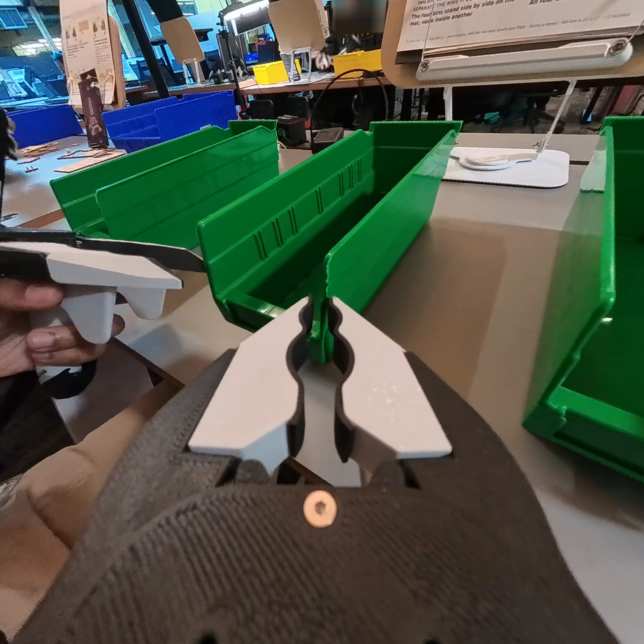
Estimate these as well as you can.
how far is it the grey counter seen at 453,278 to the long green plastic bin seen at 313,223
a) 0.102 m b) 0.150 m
b
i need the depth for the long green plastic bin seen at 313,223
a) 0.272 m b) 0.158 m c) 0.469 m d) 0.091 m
a
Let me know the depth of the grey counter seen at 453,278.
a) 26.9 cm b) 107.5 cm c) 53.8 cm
a
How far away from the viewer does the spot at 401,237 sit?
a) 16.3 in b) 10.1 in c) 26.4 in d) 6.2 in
b
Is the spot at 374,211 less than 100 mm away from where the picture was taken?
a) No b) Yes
a
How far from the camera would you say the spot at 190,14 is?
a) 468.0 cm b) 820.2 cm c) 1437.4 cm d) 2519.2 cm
a
